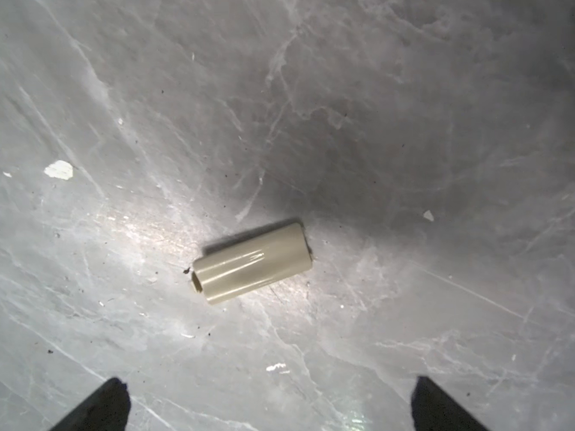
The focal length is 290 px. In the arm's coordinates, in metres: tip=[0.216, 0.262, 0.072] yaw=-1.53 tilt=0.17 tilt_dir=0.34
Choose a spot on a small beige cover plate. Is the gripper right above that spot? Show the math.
Small beige cover plate: at (253, 264)
Going straight down, the gripper lands at: (270, 291)
Offset right in the image ~ -0.008 m
Offset up in the image ~ 0.014 m
Image right, in the arm's axes = (cos(yaw), sin(yaw)) = (cos(-1.53), sin(-1.53)) = (0.041, -0.999)
Image up, in the arm's axes = (-sin(yaw), cos(yaw)) = (0.999, 0.041)
Move = offset right * image right + offset up * image up = -0.008 * (0.041, -0.999) + 0.014 * (0.999, 0.041) = (0.014, 0.009) m
New position = tip + move = (0.216, 0.262) + (0.014, 0.009) = (0.230, 0.271) m
Distance to move = sqrt(0.014**2 + 0.009**2) = 0.017 m
Lined up (within 0.02 m)? 0.017 < 0.02, so yes
